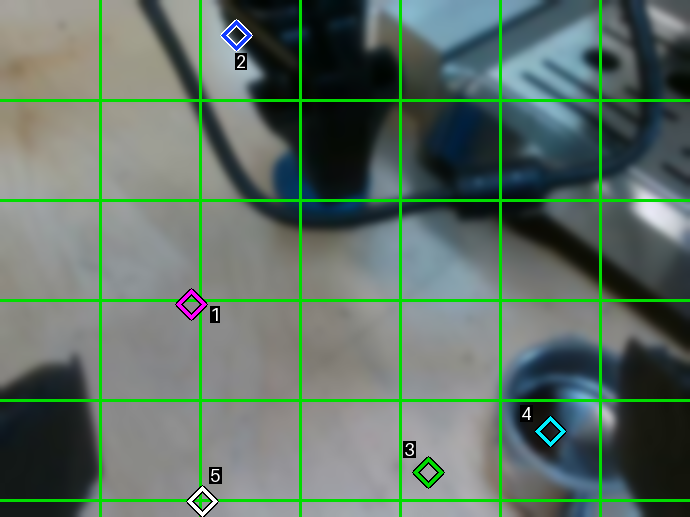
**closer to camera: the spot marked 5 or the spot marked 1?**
The spot marked 5

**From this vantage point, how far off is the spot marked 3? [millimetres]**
255 millimetres

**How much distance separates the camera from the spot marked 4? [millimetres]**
248 millimetres

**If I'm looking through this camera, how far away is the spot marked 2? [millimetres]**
244 millimetres

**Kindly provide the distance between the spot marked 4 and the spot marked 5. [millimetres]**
133 millimetres

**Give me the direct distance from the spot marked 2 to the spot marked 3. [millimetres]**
180 millimetres

